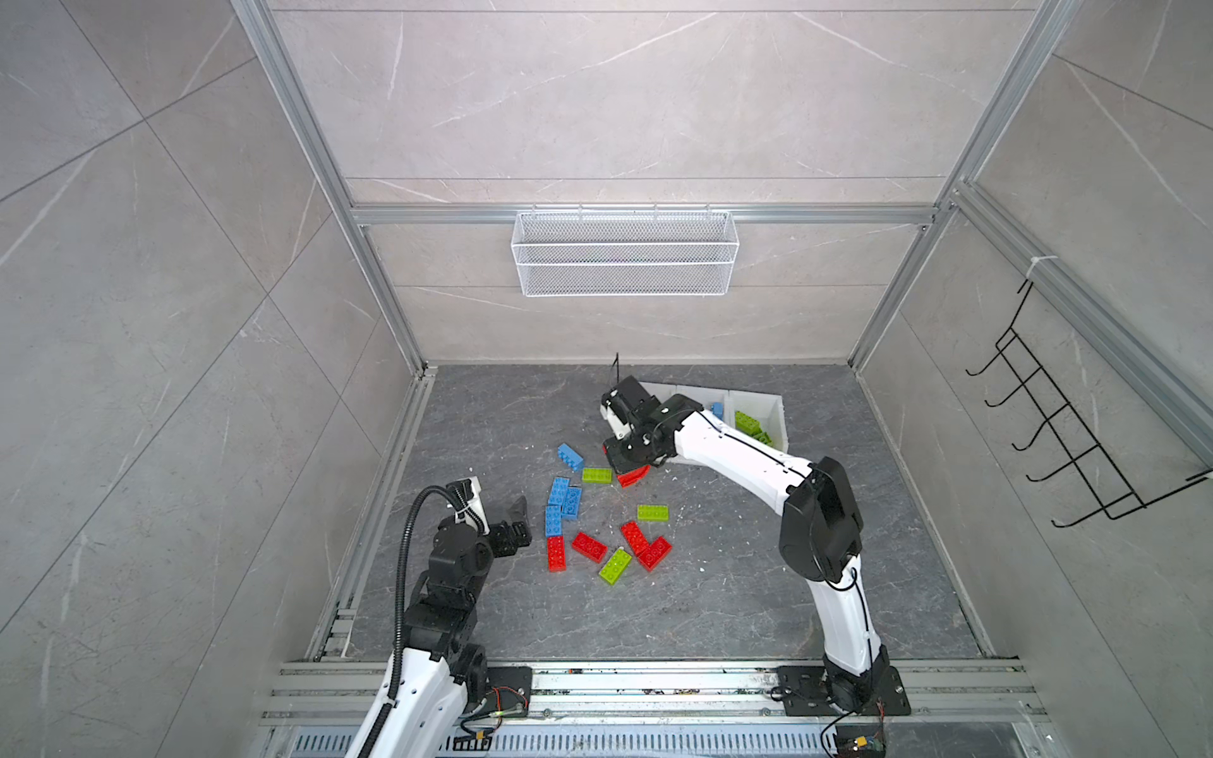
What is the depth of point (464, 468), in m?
1.029
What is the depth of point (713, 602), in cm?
84.7
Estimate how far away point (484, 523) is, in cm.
70.2
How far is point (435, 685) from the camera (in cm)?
54.8
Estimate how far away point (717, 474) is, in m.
1.019
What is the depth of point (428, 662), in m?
0.544
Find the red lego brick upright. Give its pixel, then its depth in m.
(556, 547), 0.894 m
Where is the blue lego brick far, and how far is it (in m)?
(573, 459), 1.011 m
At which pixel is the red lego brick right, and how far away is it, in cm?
(654, 552), 88.7 cm
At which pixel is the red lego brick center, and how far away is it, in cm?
(632, 532), 91.1 cm
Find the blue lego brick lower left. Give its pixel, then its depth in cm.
(554, 511), 93.9 cm
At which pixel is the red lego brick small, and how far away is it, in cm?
(592, 548), 89.1 cm
